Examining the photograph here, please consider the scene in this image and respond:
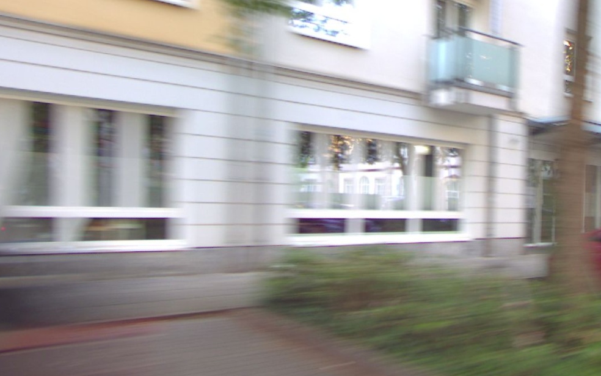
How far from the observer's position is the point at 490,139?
12.9 metres

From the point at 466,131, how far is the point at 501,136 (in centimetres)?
116

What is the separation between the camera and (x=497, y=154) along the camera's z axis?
42.4ft

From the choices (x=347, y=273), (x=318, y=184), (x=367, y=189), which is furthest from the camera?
(x=367, y=189)

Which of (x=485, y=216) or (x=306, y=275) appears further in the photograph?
(x=485, y=216)

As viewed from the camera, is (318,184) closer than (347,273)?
No

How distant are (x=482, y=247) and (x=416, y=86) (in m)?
3.66

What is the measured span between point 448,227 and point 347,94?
236 inches

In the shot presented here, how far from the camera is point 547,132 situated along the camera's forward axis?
1551cm

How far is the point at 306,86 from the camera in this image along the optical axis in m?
10.3

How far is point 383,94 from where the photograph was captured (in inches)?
441

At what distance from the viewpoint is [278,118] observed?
1001 cm

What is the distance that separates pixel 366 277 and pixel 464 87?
6.23m

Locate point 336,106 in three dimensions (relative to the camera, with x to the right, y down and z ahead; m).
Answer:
(0.65, -1.36, 10.65)

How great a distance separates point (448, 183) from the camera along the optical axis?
1251 cm

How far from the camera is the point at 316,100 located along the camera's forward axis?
10.4 meters

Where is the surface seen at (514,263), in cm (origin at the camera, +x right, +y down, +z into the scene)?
(169, 57, 460)

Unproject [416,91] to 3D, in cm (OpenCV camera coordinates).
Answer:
(226, -180, 1163)

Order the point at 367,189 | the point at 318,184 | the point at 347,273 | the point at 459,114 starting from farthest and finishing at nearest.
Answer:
the point at 459,114, the point at 367,189, the point at 318,184, the point at 347,273

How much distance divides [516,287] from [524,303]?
1196 millimetres

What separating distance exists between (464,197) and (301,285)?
23.5ft

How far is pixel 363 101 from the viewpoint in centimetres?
1095

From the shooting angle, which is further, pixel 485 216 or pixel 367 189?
pixel 485 216
